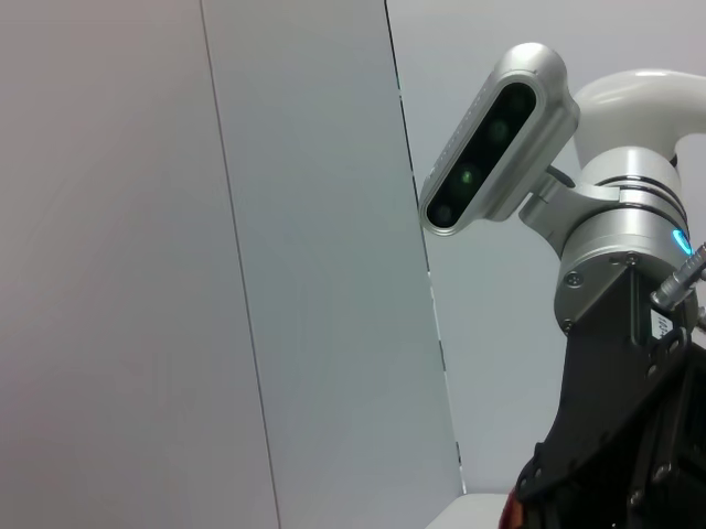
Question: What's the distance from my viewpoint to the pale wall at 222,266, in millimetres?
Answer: 588 millimetres

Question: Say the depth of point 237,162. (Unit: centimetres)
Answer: 62.5 centimetres

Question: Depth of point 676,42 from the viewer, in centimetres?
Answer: 76.0 centimetres

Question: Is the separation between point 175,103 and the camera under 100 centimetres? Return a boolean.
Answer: true

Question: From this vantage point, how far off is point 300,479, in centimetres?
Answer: 64.0 centimetres

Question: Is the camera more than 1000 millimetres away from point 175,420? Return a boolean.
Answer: false

